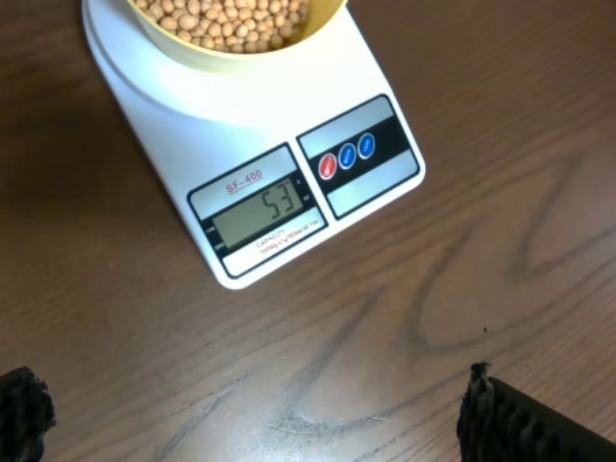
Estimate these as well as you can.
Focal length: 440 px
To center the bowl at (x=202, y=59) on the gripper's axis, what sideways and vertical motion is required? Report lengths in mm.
25 mm to the left; 60 mm up.
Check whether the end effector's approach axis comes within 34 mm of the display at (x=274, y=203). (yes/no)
Yes.
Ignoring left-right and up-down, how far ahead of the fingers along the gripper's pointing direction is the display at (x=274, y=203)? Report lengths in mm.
168 mm.
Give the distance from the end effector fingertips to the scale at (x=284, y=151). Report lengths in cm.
18.3 cm.
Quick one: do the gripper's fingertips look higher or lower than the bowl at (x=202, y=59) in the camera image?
Lower.
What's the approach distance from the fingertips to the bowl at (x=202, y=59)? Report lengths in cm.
14.6 cm.
